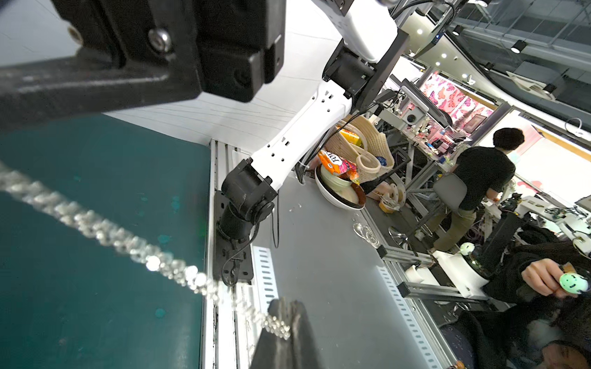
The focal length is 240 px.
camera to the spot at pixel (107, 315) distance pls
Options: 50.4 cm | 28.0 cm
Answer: 28.0 cm
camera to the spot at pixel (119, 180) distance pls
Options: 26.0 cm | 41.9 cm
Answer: 41.9 cm
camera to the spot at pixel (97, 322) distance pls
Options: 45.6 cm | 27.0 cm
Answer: 27.0 cm
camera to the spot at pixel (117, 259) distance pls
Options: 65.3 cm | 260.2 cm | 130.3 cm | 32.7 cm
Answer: 32.7 cm
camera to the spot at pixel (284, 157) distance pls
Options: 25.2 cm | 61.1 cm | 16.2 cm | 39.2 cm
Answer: 39.2 cm
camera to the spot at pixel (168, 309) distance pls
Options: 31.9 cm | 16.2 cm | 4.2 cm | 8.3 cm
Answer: 31.9 cm
